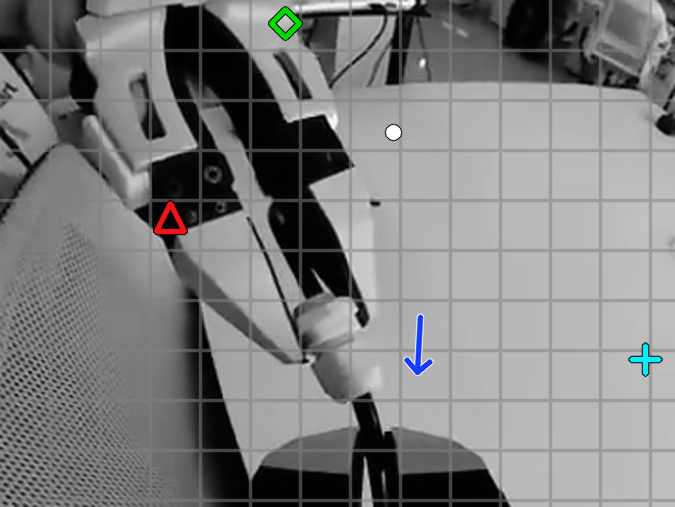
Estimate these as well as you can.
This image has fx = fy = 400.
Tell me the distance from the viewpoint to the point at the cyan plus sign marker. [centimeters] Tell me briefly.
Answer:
30.4 cm, roughly.
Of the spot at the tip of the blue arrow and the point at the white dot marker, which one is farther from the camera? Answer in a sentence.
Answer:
The point at the white dot marker sits farther back.
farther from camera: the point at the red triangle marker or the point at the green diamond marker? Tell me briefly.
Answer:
Looks like the point at the green diamond marker.
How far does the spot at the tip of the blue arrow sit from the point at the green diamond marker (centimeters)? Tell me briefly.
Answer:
25.8 cm or so.
